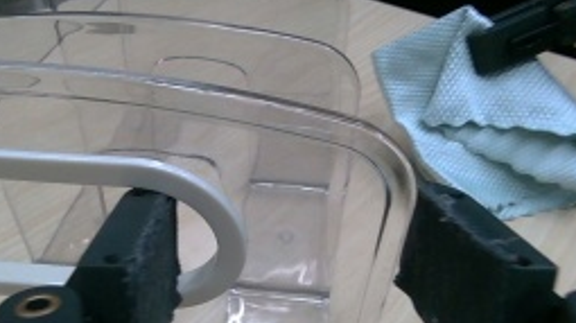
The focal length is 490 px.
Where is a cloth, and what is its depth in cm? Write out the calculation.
Location: (502, 138)
Endpoints: (400, 38), (570, 204)
Apparent span = √((570 − 400)² + (204 − 38)²) = 238 px
Real span ≈ 13.9 cm
Depth = focal length × real span ÷ apparent span = 490 × 13.9 ÷ 238 = 28.6 cm
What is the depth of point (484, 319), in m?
0.075
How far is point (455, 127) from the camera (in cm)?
28.3
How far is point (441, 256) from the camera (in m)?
0.086
